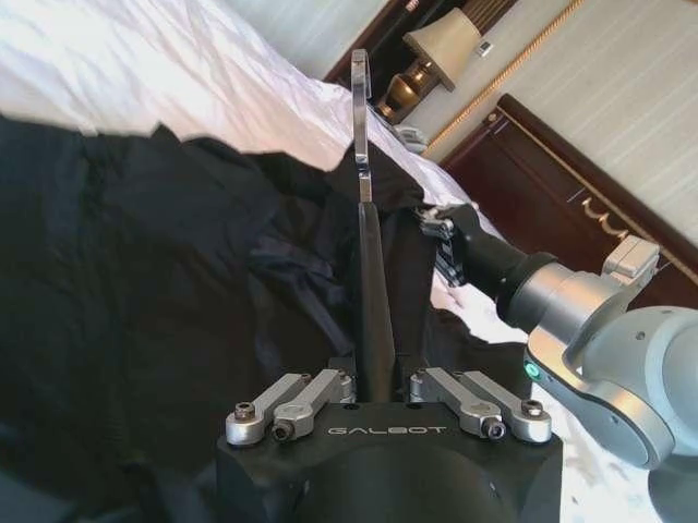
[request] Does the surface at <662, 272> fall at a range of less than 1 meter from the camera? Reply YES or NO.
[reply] NO
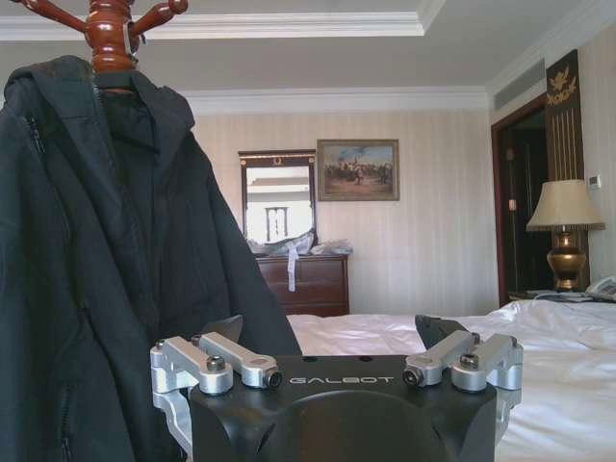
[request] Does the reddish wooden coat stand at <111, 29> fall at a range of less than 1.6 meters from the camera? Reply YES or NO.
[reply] YES
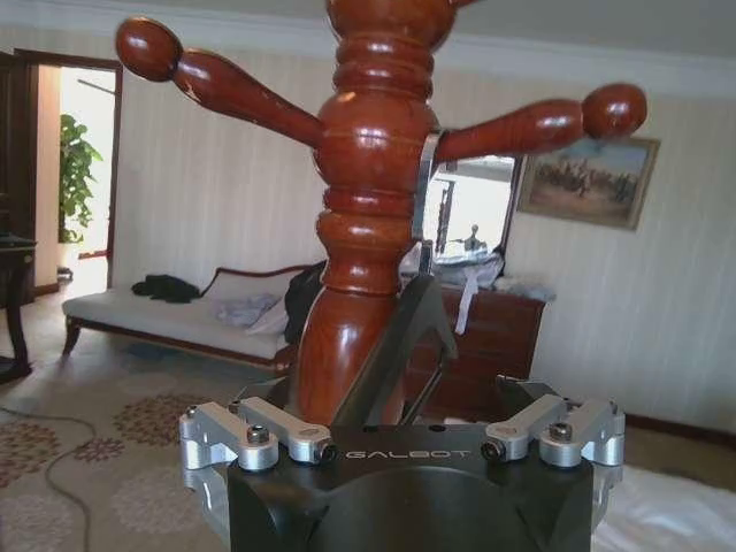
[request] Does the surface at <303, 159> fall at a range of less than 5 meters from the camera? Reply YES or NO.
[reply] YES
